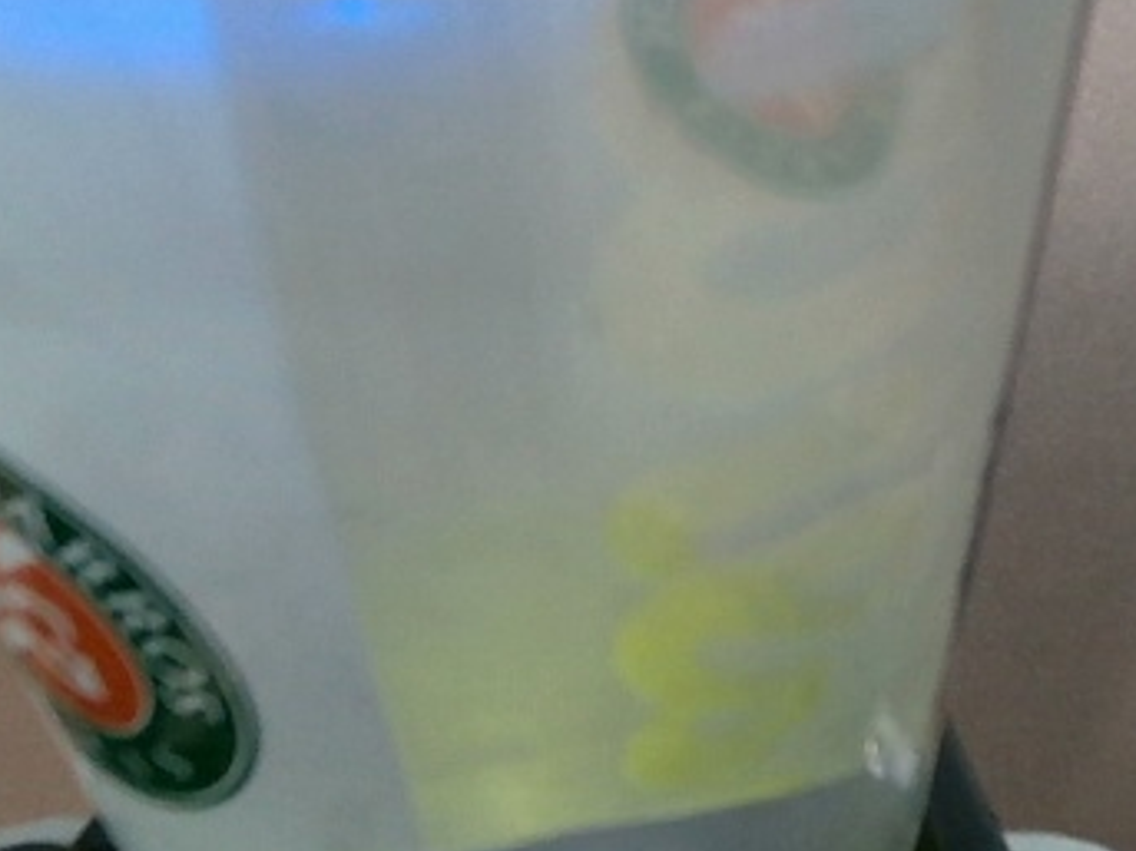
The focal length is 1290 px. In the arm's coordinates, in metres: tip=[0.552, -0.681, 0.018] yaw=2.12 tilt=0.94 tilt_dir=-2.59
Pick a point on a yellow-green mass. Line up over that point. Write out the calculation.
Yellow-green mass: pixel (710, 650)
Where the gripper would land: (578, 848)
Gap right in the image: about 0.015 m
Gap up in the image: about -0.034 m, after correcting for the viewing angle (in raw pixels, the point is above the landing spot)
Image right, in the arm's axes = (cos(yaw), sin(yaw)) = (cos(2.12), sin(2.12)) = (-0.522, 0.853)
Image up, in the arm's axes = (-sin(yaw), cos(yaw)) = (-0.853, -0.522)
Move = gap right * image right + gap up * image up = 0.015 * (-0.522, 0.853) + (-0.034) * (-0.853, -0.522) = (0.021, 0.031) m
Target = tip + move = (0.552, -0.681) + (0.021, 0.031) = (0.573, -0.650) m
Distance to move = sqrt(0.021^2 + 0.031^2) = 0.037 m
Already lined up (within 0.02 m)? 0.037 >= 0.02, so no
